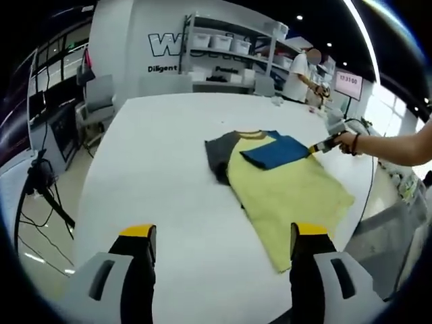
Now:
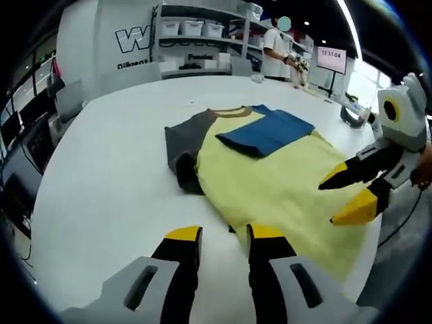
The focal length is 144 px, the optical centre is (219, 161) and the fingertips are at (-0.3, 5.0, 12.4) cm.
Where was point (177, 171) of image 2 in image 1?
[216, 172]
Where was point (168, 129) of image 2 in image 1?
[207, 142]
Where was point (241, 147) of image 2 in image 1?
[255, 161]
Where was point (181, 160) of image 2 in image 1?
[219, 166]
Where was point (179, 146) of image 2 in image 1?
[216, 156]
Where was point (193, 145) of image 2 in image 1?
[225, 156]
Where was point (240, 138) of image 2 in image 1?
[255, 155]
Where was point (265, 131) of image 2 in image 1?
[273, 152]
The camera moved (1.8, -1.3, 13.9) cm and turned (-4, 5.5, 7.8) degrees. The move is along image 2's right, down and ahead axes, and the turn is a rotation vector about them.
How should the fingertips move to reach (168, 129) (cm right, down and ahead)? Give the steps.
Match in image 1: (207, 142)
Lens distortion: too large to triangulate
Depth by eye ≈ 26.9 cm
Right of the camera ≈ -10.2 cm
Down from the camera ≈ -6.5 cm
From the fingertips = (right, down, depth) − fingertips = (-10.2, -6.5, 26.9) − (-0.3, 5.0, 12.4) = (-9.9, -11.5, 14.5) cm
Between the fingers? no
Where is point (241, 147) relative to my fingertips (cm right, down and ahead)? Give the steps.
Match in image 1: (255, 161)
Lens distortion: small
With the camera's turn undone = (255, 161) rotated by (4, -5.5, -7.8) degrees = (240, 147)
Disparity in x = 240 − 241 = -1 px, too small to triangulate
Depth by eye ≈ 23.7 cm
Right of the camera ≈ 3.8 cm
Down from the camera ≈ -2.4 cm
From the fingertips = (right, down, depth) − fingertips = (3.8, -2.4, 23.7) − (-0.3, 5.0, 12.4) = (4.1, -7.4, 11.3) cm
Between the fingers? no
